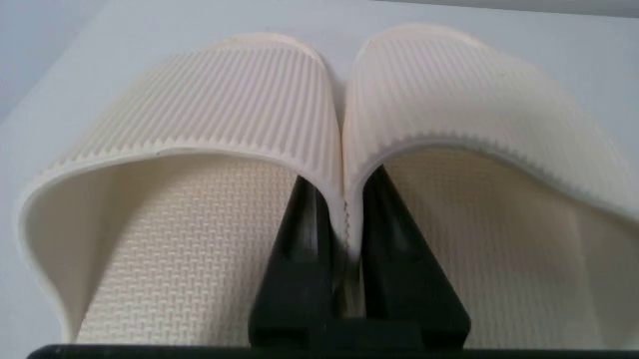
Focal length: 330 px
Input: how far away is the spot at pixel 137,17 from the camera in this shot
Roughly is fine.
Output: ~231 millimeters.
